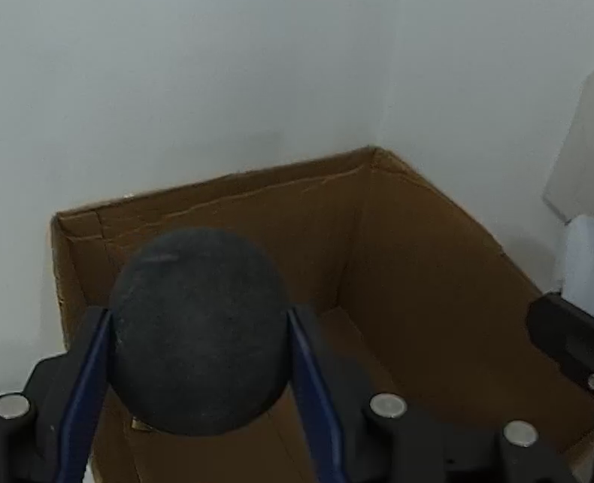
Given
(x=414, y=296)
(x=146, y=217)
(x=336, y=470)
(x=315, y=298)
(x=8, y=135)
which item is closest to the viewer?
(x=336, y=470)

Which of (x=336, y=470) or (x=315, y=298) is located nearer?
(x=336, y=470)

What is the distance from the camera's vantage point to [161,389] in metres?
0.093

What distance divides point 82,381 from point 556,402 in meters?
0.316

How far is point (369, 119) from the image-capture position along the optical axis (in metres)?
0.367

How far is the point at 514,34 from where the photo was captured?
234 millimetres

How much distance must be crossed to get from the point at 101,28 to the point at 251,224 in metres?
0.193

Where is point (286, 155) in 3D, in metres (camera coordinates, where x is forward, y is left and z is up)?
(0.352, 0.008, 0.066)

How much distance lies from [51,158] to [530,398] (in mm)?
375

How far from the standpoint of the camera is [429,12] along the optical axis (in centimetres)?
28.4

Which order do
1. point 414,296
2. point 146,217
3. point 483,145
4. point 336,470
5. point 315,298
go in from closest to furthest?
point 336,470 < point 483,145 < point 146,217 < point 414,296 < point 315,298

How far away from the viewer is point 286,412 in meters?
0.413

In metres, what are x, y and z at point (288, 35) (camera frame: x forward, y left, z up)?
(0.284, 0.002, 0.135)

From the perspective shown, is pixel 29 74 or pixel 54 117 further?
pixel 54 117

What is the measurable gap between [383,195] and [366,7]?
15.6 cm

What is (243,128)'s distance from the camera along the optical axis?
316 mm

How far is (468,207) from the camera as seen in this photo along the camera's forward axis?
0.322 metres

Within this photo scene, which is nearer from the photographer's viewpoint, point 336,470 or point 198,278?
point 336,470

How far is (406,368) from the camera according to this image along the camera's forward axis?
17.11 inches

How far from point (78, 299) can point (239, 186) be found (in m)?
0.142

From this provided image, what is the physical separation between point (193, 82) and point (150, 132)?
4.4 centimetres

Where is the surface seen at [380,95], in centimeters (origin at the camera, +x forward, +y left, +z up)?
(35.6, -7.0, 11.4)

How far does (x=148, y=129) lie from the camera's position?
0.281 metres
